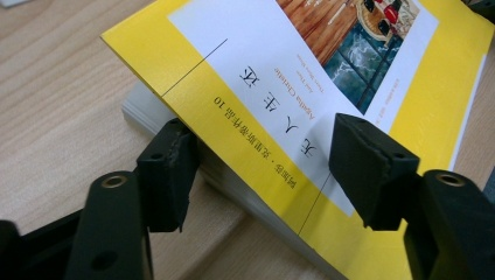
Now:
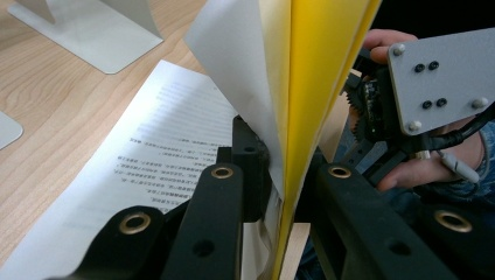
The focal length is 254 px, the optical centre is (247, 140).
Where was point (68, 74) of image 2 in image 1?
out of view
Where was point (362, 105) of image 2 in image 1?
moved
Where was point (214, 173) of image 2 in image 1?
on the gripper
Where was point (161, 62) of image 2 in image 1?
out of view
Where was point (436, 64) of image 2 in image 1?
out of view
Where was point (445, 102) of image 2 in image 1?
out of view
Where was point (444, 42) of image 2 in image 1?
out of view
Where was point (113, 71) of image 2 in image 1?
out of view
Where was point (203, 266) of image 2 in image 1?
on the gripper
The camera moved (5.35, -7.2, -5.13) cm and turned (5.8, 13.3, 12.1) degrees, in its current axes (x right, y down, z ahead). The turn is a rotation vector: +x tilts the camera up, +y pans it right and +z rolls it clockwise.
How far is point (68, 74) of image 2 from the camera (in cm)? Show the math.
Same point in image 1: out of view, so can't triangulate
Depth by eye ≈ 24.3 cm
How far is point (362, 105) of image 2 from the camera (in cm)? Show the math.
Same point in image 1: it moved, so can't triangulate
Depth by eye ≈ 19.7 cm
